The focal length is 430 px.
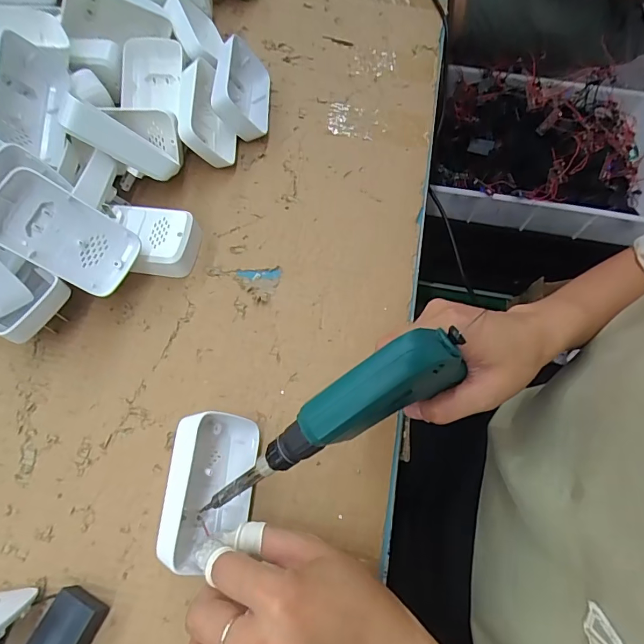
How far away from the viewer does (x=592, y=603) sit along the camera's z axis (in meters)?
0.21

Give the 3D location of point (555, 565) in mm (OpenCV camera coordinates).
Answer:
(133, 139, 245)

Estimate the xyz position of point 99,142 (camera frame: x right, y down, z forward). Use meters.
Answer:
(-0.179, -0.144, 0.344)

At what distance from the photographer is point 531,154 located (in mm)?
830

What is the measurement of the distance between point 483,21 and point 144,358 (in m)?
0.85

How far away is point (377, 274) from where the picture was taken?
385mm

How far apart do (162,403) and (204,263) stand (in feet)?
0.42

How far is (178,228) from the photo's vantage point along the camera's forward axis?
0.37 m

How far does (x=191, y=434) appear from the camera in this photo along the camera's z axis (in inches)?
10.99

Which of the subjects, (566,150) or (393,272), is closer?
(393,272)

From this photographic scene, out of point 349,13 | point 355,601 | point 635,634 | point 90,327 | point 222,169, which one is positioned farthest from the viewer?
point 349,13

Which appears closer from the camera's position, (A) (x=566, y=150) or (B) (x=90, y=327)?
(B) (x=90, y=327)

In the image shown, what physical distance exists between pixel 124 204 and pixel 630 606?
0.43 m

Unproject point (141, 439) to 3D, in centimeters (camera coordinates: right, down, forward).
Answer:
(-13.7, 8.9, 32.5)

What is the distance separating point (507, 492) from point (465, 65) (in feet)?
2.91

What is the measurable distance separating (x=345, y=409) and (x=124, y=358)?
211mm

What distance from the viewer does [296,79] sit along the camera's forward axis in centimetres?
46.6

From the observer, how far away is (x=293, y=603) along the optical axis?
210mm

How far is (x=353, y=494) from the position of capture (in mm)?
313

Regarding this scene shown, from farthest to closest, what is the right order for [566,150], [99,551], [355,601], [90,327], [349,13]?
[566,150], [349,13], [90,327], [99,551], [355,601]

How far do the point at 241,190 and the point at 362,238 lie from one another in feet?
0.42

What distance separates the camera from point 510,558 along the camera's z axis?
0.29 meters

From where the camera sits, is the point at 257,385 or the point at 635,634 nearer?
the point at 635,634
